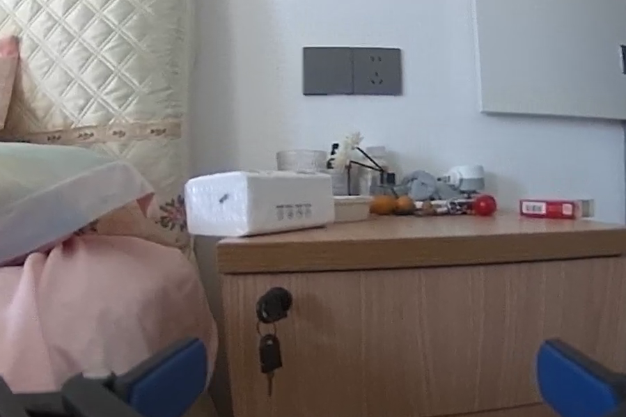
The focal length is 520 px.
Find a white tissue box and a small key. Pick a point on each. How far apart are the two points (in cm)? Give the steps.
White tissue box: pixel (260, 201), depth: about 47.0 cm
Small key: pixel (267, 359), depth: about 40.7 cm
Offset across the image: about 13.3 cm
Depth offset = 47.0 - 40.7 = 6.3 cm
Total distance = sqrt(offset across the image^2 + depth offset^2) = sqrt(13.3^2 + 6.3^2) = 14.7 cm
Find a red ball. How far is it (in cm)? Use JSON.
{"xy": [484, 205], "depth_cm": 69.9}
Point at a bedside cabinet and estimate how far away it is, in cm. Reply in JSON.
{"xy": [429, 315], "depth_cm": 45.3}
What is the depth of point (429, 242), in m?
0.442
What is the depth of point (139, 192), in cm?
54.5
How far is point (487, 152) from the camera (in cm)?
93.5
